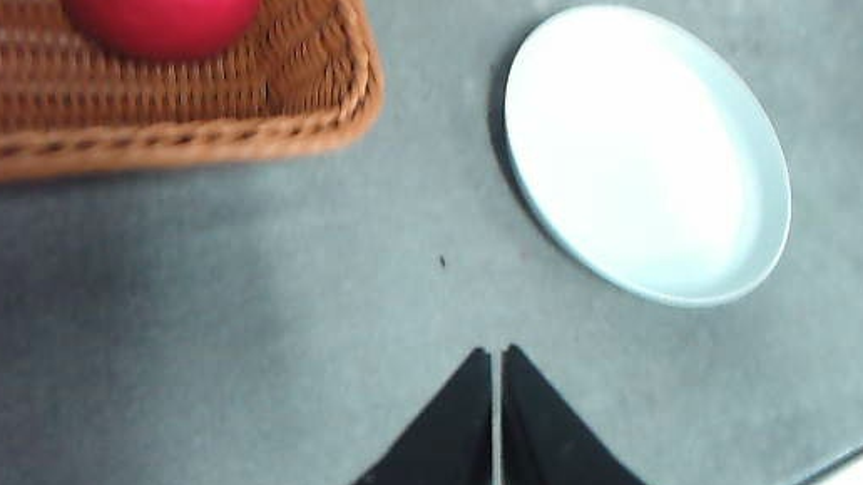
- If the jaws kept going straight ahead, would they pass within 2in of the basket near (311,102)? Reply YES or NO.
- NO
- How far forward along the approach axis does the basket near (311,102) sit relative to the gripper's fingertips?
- around 0.209m
